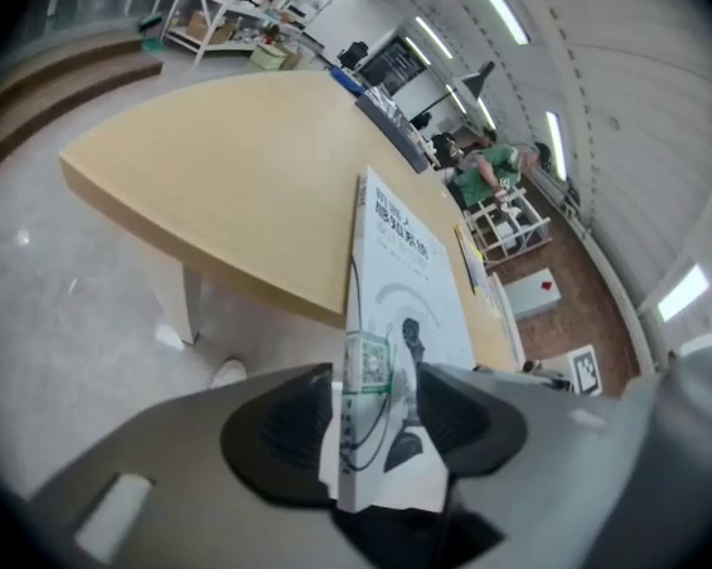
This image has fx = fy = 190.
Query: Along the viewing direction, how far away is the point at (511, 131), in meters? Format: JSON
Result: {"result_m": 3.044}
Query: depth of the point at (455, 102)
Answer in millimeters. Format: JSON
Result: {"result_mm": 3895}
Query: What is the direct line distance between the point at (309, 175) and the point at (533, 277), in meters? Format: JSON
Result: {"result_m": 3.467}
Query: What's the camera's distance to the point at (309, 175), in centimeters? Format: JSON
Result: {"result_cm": 13.0}
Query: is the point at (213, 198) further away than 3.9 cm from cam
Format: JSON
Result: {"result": true}
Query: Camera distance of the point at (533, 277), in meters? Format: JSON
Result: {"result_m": 2.242}
